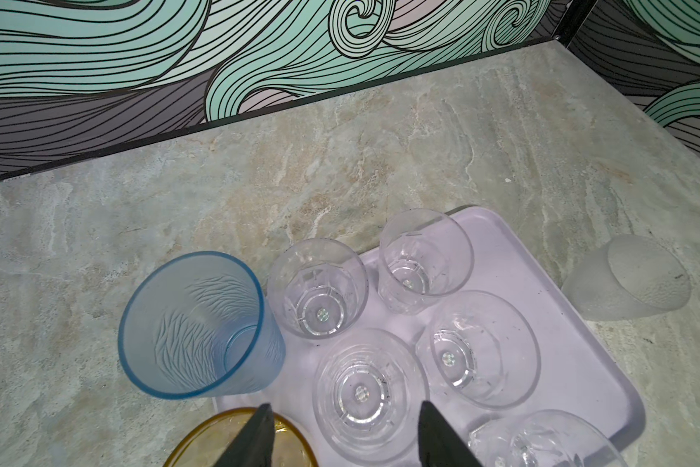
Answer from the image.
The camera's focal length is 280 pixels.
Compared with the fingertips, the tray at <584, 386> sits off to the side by 249 mm to the right.
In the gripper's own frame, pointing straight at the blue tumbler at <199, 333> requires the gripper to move down.
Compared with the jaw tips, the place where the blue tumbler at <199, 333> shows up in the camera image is higher.
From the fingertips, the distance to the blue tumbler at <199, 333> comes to 193 mm.
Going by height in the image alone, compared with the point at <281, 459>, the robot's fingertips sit higher.
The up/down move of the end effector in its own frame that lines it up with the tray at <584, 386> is 154 mm down.
